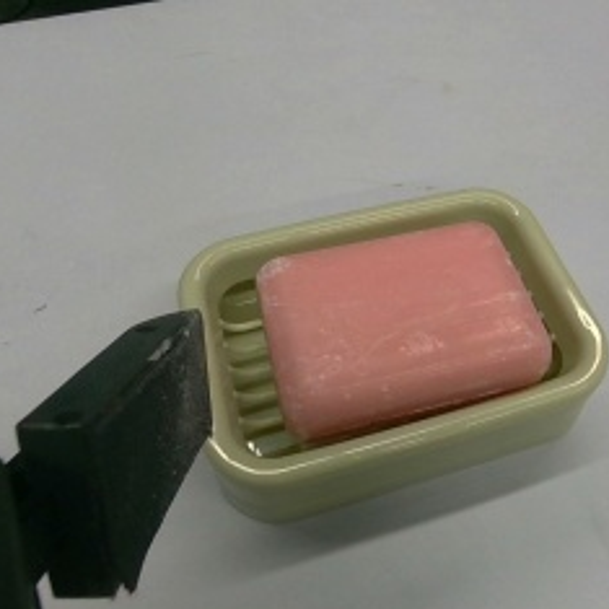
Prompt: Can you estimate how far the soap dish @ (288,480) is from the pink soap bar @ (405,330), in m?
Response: 0.050 metres

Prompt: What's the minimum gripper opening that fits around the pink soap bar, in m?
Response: 0.051 metres

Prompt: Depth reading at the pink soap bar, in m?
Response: 0.153 metres

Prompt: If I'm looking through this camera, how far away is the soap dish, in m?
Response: 0.145 metres

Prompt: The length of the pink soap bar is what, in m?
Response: 0.073 metres

